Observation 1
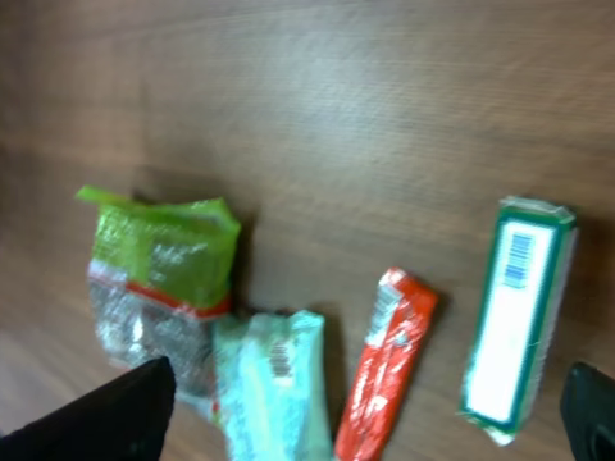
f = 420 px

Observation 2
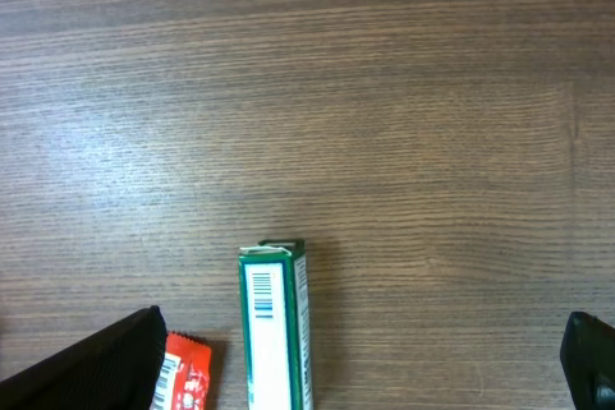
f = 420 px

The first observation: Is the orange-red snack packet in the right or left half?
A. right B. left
A. right
